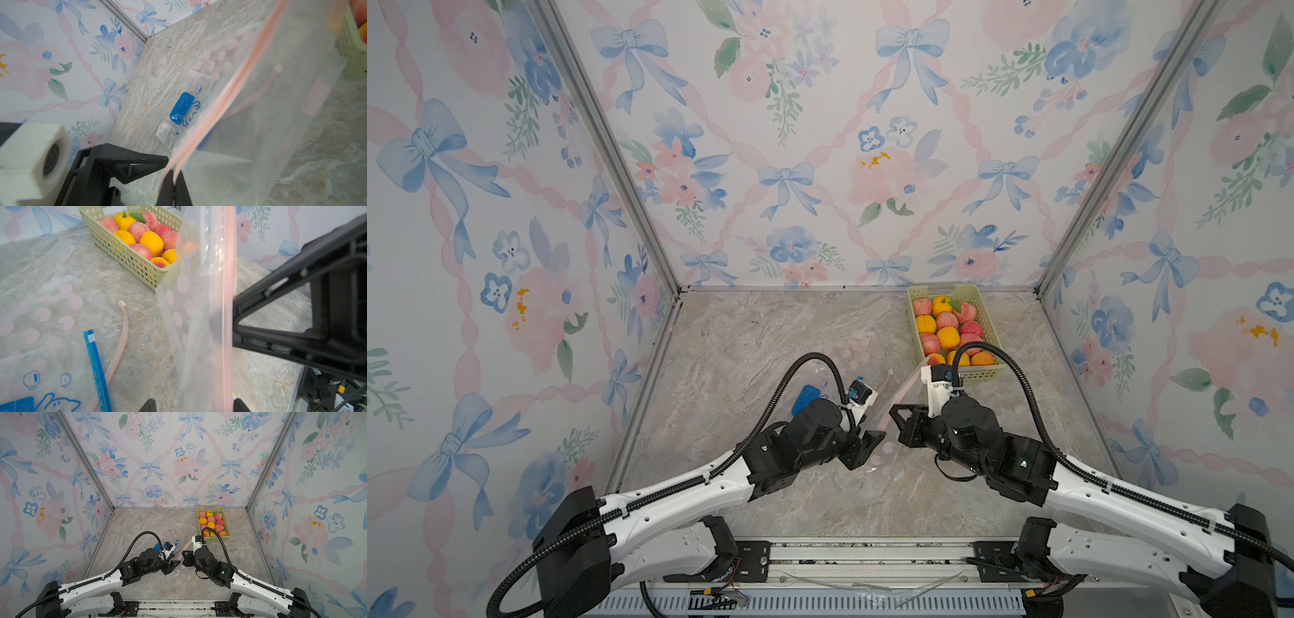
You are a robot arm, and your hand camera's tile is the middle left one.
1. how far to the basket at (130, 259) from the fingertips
35.3cm
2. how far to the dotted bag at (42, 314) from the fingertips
35.4cm
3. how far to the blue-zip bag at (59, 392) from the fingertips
25.0cm
